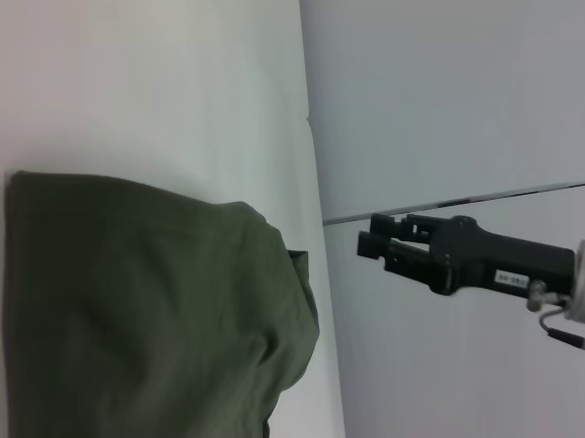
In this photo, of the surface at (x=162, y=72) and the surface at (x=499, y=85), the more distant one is the surface at (x=499, y=85).
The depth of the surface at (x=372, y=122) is 88.3 centimetres.
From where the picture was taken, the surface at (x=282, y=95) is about 75.2 centimetres away.
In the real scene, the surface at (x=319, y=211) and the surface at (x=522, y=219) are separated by 26.2 centimetres, point to point.
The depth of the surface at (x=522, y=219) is 80.6 centimetres.
